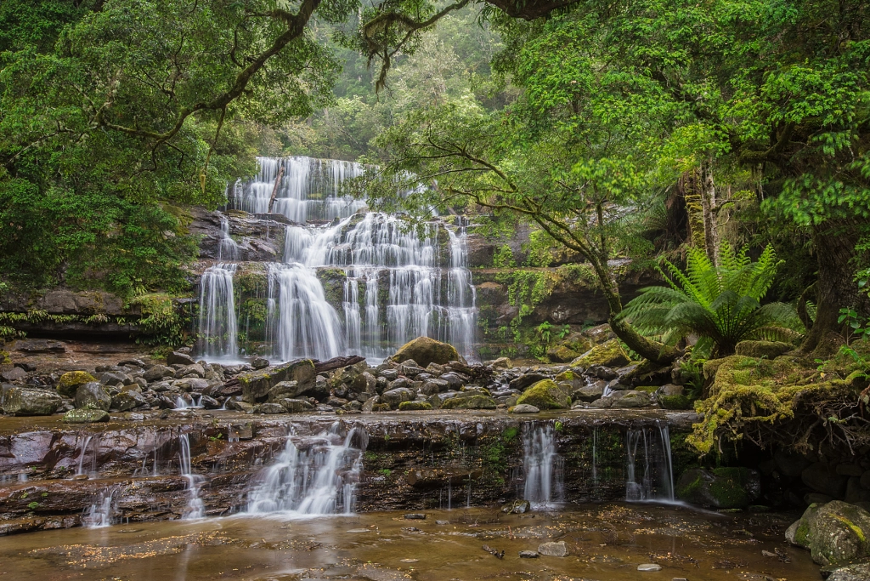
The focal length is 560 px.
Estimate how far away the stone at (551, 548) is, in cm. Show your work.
Endpoints: (537, 550), (568, 548)
Actual size ≈ 25.1 cm
Size in the image = √((568 - 537)² + (550 - 548)²) = 31 px
Depth = focal length · actual size / size in the image = 560 · 25.1 / 31 = 453.4 cm
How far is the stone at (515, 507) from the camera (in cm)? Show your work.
Endpoints: (501, 507), (530, 506)
Actual size ≈ 30.9 cm
Size in the image = √((530 - 501)² + (507 - 506)²) = 29 px
Depth = focal length · actual size / size in the image = 560 · 30.9 / 29 = 596.7 cm
